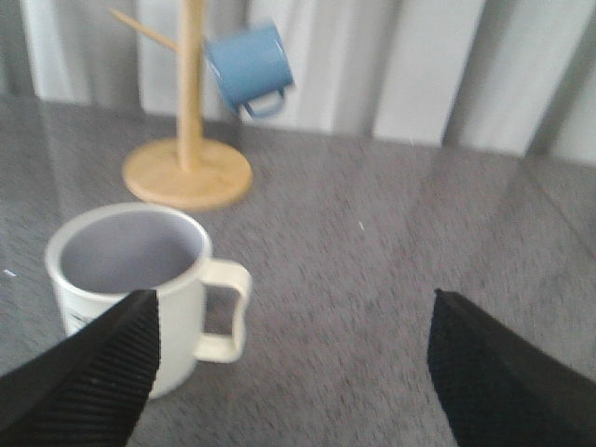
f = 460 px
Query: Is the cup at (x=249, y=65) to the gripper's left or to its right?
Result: left
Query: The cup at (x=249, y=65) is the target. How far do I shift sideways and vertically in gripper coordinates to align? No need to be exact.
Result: left: 0.05 meters, then up: 0.05 meters
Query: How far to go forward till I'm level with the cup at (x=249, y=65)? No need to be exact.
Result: 0.33 meters
